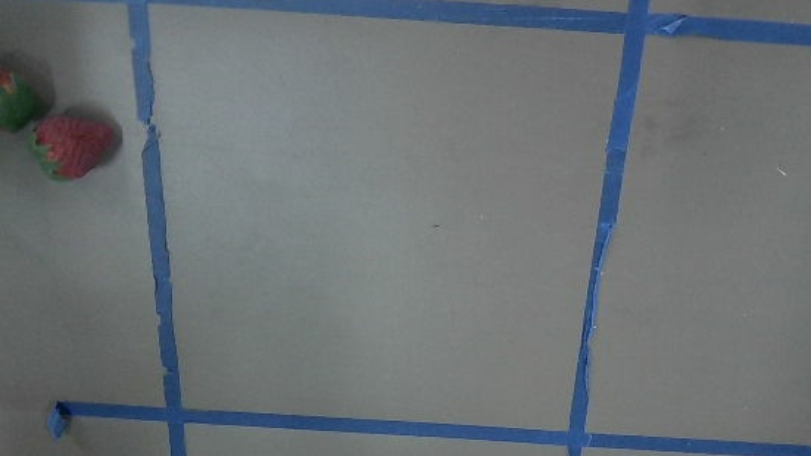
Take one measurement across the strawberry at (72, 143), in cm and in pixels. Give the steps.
True span ~ 3.0 cm
Opposite edges: (72, 118), (72, 178)
Apparent span = 178 - 118 = 60 px
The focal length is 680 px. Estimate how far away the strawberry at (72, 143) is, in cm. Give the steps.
Depth = focal length * true span / apparent span = 680 * 3.0 / 60 = 34.0 cm
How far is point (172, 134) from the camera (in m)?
0.355
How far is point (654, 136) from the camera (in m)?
0.354
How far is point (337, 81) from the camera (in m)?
0.345
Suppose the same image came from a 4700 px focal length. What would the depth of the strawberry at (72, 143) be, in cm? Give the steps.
Depth = focal length * true span / apparent span = 4700 * 3.0 / 60 = 235.0 cm
